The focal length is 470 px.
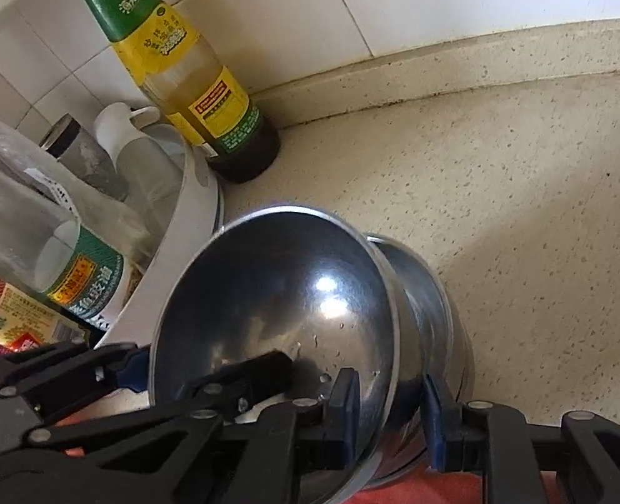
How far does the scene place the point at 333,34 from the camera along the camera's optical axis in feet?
1.21

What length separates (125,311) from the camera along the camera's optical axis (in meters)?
0.33

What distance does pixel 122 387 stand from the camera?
0.18 metres

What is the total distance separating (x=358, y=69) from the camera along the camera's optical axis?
38.3cm

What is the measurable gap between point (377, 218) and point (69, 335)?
10.38 inches

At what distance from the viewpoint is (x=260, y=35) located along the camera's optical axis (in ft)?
1.27

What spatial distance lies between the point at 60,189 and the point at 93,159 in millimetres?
190

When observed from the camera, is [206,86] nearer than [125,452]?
No

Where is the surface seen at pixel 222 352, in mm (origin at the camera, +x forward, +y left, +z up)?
(183, 36, -40)

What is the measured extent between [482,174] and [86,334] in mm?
335

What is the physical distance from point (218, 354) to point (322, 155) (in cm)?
26.2

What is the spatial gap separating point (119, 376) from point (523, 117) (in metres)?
0.32

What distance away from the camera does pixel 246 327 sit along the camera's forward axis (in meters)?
0.18

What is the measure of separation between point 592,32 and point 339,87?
221 millimetres

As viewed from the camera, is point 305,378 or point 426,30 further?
point 426,30

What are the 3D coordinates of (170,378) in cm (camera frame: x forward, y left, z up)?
(17.0, 5.5, -4.7)

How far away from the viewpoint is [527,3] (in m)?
0.29

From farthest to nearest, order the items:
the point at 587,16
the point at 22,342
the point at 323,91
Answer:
1. the point at 323,91
2. the point at 22,342
3. the point at 587,16

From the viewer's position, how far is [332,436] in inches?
3.61

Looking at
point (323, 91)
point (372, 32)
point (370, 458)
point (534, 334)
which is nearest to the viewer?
point (370, 458)

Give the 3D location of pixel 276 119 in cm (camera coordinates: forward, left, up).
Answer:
(45.3, 3.6, 13.1)

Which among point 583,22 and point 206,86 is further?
point 206,86

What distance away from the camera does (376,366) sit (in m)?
0.16
